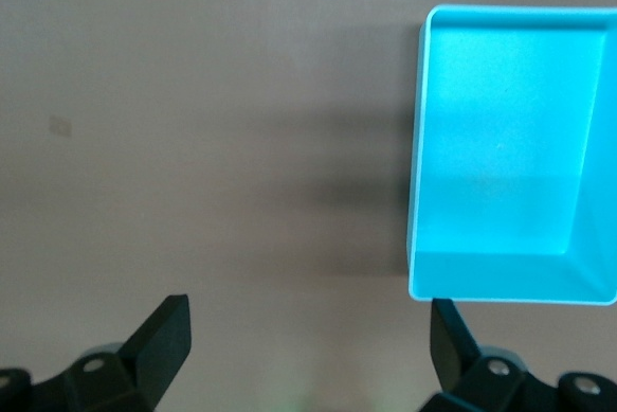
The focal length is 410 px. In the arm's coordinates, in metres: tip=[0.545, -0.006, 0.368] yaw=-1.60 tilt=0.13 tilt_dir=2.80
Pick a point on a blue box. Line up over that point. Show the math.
Blue box: pixel (540, 100)
Where the gripper would land: (341, 136)
Offset right in the image ≈ 0.246 m
Offset up in the image ≈ 0.044 m
Image right, in the arm's axes = (cos(yaw), sin(yaw)) = (cos(-1.60), sin(-1.60)) = (-0.029, -1.000)
Image up, in the arm's axes = (-sin(yaw), cos(yaw)) = (1.000, -0.029)
Move = offset right × image right + offset up × image up = 0.246 × (-0.029, -1.000) + 0.044 × (1.000, -0.029) = (0.037, -0.247) m
Goal = tip + move = (0.545, -0.006) + (0.037, -0.247) = (0.582, -0.253) m
Length of the move = √(0.037² + (-0.247)²) = 0.250 m
Lined up before moving (within 0.02 m)? 0.250 ≥ 0.02, so no
